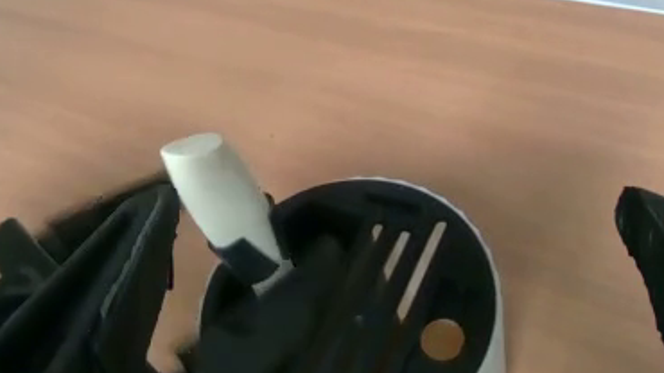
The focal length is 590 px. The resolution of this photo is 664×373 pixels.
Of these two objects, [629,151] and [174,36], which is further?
[174,36]

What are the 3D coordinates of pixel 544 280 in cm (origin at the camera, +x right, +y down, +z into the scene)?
(17.8, 8.0, 48.3)

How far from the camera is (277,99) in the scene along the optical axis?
0.727 meters

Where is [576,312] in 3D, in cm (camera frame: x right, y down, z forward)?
(19.7, 10.2, 45.9)

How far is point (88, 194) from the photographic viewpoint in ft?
2.270

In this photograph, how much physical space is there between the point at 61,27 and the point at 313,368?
2.803ft

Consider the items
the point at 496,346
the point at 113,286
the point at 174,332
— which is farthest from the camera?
the point at 174,332

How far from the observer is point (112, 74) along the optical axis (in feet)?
2.788

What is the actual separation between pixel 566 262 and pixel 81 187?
1.770 ft

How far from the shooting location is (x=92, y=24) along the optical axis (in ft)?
3.090

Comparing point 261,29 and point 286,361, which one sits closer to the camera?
point 286,361

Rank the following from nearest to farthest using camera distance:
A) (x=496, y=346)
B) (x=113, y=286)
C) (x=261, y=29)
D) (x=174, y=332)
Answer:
(x=113, y=286), (x=496, y=346), (x=174, y=332), (x=261, y=29)

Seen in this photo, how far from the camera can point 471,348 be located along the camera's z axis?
0.848ft

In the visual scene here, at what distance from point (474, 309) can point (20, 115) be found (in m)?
0.774

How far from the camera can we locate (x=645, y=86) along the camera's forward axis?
59.3cm

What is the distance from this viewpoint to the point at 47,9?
3.256 feet

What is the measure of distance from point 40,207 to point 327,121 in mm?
349

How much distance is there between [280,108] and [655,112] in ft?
1.335

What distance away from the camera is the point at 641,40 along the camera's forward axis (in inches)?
24.20

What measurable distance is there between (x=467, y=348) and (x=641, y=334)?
25.2 centimetres

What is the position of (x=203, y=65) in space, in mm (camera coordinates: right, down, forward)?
(-172, -161, 810)

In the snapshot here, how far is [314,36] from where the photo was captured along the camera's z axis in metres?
0.785

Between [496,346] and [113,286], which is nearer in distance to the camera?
[113,286]
